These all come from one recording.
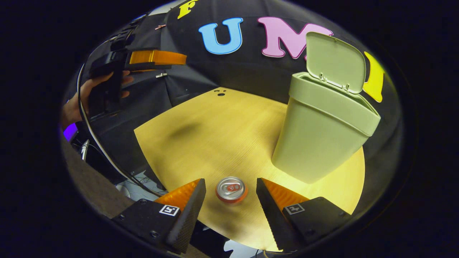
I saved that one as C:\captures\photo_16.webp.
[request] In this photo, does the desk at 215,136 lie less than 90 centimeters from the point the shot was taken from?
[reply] Yes.
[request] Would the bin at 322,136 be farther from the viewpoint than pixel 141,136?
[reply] No.
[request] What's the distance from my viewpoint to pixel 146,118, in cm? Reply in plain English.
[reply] 77.8 centimeters from the camera.
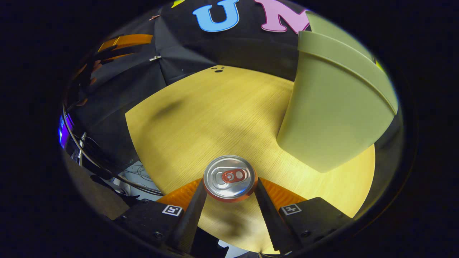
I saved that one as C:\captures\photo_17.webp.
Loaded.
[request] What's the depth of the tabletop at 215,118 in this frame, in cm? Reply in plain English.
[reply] The camera is 33.9 centimeters from the tabletop at 215,118.
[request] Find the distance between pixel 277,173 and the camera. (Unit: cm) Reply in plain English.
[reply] Estimated at 21.6 centimeters.
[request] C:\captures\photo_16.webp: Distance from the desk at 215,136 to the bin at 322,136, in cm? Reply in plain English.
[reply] About 35.5 centimeters.
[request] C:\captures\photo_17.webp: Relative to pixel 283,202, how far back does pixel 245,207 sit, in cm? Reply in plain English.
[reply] Looks like 9.0 centimeters.
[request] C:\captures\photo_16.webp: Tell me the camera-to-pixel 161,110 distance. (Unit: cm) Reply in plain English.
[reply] Its depth is about 89.1 centimeters.
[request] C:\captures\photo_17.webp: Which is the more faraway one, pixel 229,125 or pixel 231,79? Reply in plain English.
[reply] Pixel 231,79 sits farther back.
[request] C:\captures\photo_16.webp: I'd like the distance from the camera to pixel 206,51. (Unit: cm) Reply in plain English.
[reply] I'd say 58.5 centimeters.
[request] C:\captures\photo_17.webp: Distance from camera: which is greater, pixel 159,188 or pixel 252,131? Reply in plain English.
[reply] Pixel 252,131 is further away.
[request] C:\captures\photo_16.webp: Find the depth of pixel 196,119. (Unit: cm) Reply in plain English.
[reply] Maybe 53.5 centimeters.
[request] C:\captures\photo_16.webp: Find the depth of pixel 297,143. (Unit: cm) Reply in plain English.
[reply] Approximately 22.2 centimeters.
